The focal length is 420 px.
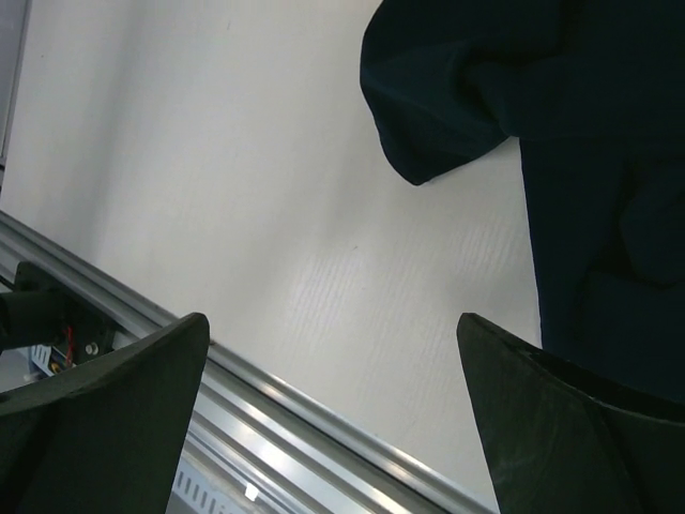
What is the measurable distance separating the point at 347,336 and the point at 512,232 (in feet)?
0.460

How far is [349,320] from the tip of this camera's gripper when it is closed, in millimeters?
173

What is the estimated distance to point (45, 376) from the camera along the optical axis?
521 mm

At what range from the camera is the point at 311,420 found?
1.110ft

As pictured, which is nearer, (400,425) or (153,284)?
(400,425)

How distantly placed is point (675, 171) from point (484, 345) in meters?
0.118

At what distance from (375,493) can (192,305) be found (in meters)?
0.230

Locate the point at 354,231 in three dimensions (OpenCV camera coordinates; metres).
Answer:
(0.009, -0.022, 0.317)

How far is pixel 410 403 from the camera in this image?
0.974 ft

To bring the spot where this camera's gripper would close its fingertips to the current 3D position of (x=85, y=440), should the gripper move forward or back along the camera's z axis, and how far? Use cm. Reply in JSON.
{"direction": "back", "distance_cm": 7.3}

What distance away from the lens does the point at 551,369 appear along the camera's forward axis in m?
0.093

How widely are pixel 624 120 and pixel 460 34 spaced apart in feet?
0.314

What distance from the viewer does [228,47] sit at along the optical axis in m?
0.374

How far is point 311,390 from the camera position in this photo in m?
0.336

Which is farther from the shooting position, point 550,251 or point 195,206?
point 195,206

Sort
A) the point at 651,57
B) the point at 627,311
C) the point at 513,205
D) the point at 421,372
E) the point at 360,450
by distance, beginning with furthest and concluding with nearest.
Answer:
1. the point at 360,450
2. the point at 421,372
3. the point at 513,205
4. the point at 627,311
5. the point at 651,57

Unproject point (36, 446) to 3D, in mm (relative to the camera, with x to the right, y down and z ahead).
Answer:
(-47, 29, 64)

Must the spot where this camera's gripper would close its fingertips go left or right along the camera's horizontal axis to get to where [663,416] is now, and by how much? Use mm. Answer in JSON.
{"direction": "right", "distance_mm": 53}

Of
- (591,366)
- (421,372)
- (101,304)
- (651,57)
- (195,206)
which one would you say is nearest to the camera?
(651,57)

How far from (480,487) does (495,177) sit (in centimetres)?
20.4

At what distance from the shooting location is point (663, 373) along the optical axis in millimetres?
201

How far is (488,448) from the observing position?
0.389 feet

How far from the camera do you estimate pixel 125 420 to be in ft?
0.298

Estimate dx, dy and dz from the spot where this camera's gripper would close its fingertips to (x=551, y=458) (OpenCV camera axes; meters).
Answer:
(0.046, 0.020, -0.065)

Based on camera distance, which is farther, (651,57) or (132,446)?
(651,57)

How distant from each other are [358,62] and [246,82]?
10.9cm

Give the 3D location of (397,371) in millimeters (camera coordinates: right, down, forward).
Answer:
(40, 79, 301)
